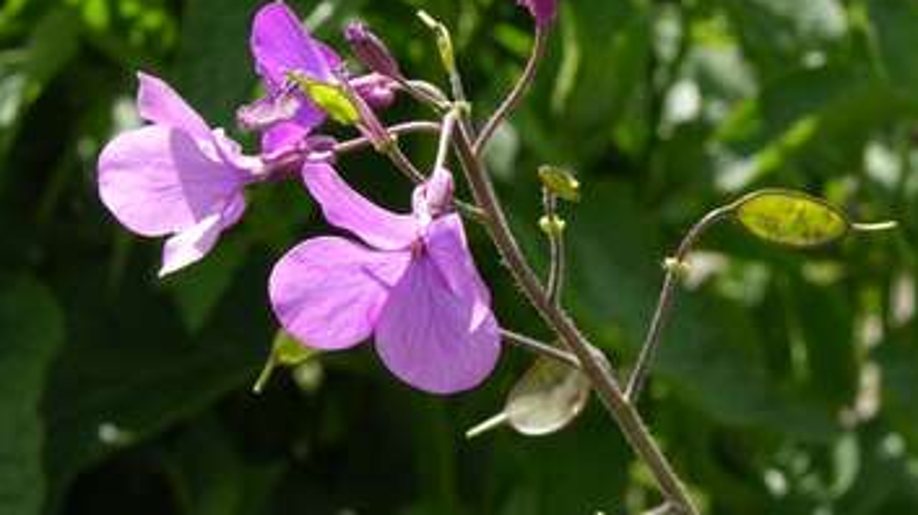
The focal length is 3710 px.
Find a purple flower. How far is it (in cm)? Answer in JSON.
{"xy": [391, 284], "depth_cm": 37.5}
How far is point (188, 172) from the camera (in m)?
0.398
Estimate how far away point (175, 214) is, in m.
0.399
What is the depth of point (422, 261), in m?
0.378
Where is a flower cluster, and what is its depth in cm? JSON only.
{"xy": [287, 118], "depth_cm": 40.1}
